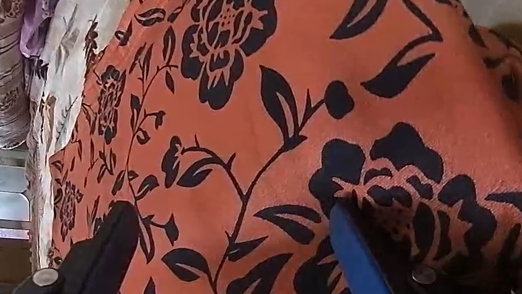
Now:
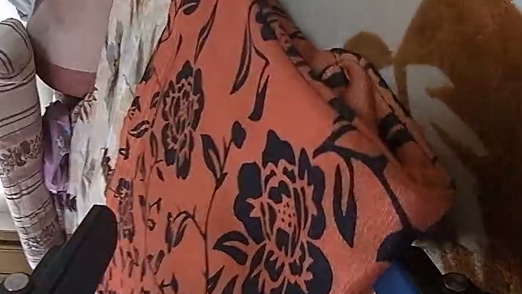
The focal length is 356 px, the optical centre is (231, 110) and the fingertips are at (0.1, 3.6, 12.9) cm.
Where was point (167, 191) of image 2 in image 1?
[177, 108]
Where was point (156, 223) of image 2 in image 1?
[151, 139]
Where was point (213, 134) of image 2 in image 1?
[289, 78]
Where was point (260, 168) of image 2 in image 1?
[365, 155]
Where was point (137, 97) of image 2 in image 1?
out of view
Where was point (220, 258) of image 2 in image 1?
[264, 228]
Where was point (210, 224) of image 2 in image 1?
[260, 186]
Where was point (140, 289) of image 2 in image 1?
[110, 202]
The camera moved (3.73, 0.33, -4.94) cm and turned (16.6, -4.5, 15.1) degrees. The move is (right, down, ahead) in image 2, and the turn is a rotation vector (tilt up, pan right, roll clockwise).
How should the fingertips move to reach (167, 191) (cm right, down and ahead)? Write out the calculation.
Match in image 1: (177, 108)
Lens distortion: small
Corrected for the turn = (177, 108) rotated by (-16.6, 4.5, -15.1) degrees = (219, 224)
Disparity in x = 219 - 167 = 52 px
Pixels from centre = 219 - 231 = -12 px
Depth = (focal length * move right - pixels from centre * move ahead) / disparity = (356 * 3.73 - (-12) * (-4.94)) / 52 = (1327.88 - 59.28) / 52 = 1268.6 / 52 = 24.4 cm
Right of the camera ~ -4.5 cm
Down from the camera ~ 5.7 cm
From the fingertips = (right, down, depth) - fingertips = (-4.5, 5.7, 24.4) - (0.1, 3.6, 12.9) = (-4.6, 2.1, 11.5) cm
Between the fingers? no
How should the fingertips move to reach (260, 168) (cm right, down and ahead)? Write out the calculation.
Match in image 1: (365, 155)
Lens distortion: small
Corrected for the turn = (365, 155) rotated by (-16.6, 4.5, -15.1) degrees = (431, 223)
Disparity in x = 431 - 260 = 171 px
Pixels from centre = 431 - 231 = 200 px
Depth = (focal length * move right - pixels from centre * move ahead) / disparity = (356 * 3.73 - 200 * (-4.94)) / 171 = (1327.88 - (-988)) / 171 = 2315.88 / 171 = 13.5 cm
Right of the camera = (x - centre x) * depth / focal length = (260 - 231) * 13.5 / 356 = 1.1 cm
Down from the camera = (y - centre y) * depth / focal length = (168 - 110) * 13.5 / 356 = 2.2 cm
From the fingertips = (right, down, depth) - fingertips = (1.1, 2.2, 13.5) - (0.1, 3.6, 12.9) = (1.0, -1.4, 0.6) cm
Between the fingers? maybe
